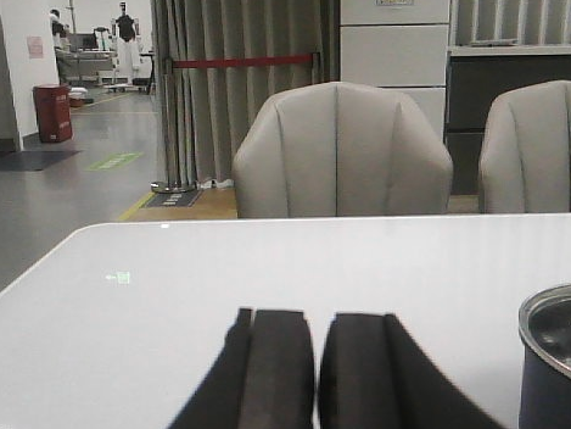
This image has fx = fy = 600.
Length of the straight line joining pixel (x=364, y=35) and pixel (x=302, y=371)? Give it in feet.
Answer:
8.4 ft.
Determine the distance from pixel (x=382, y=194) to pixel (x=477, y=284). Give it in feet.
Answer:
1.9 ft.
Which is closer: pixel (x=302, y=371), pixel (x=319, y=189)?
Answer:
Pixel (x=302, y=371).
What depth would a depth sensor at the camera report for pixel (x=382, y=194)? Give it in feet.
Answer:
4.1 ft.
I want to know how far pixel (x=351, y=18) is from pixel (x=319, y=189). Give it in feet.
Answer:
4.8 ft.
